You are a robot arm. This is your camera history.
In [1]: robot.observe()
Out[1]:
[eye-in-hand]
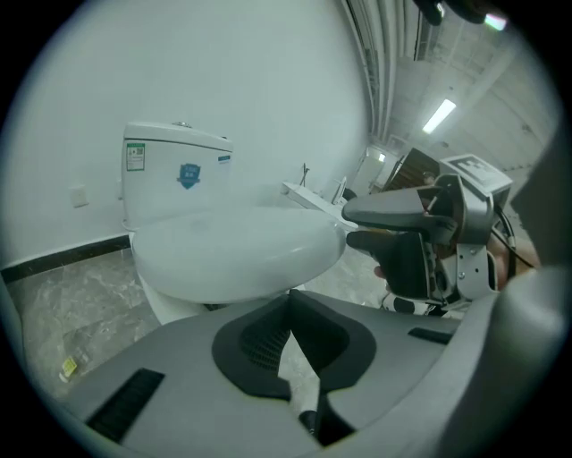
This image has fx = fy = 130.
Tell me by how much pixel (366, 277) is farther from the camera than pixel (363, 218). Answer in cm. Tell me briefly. 117.7 cm, approximately.
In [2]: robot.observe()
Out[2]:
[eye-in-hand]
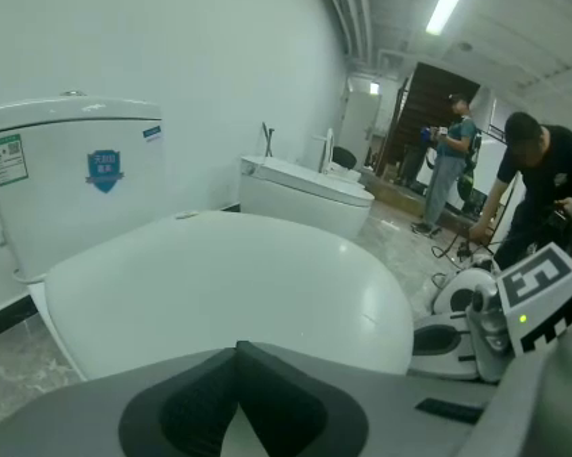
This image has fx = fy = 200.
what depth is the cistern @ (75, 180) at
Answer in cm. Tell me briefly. The camera is 20.1 cm from the cistern @ (75, 180).
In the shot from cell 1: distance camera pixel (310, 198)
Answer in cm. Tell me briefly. Around 100.7 cm.
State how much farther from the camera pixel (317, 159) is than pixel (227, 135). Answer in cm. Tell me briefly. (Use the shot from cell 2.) By about 66.8 cm.
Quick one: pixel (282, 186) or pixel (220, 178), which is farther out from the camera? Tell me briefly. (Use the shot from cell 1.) The more distant is pixel (282, 186).
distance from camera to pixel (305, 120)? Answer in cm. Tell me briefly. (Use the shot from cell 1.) 109.5 cm, roughly.
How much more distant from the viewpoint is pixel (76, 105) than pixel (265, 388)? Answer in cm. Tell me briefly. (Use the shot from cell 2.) Looks like 9.9 cm.
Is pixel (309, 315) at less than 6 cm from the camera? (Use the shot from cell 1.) no
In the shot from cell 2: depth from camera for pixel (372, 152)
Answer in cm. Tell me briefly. About 498.1 cm.
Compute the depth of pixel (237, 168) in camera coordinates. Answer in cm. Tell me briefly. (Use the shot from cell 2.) Roughly 137.5 cm from the viewpoint.
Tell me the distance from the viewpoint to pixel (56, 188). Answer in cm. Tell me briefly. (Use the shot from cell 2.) 17.5 cm, roughly.
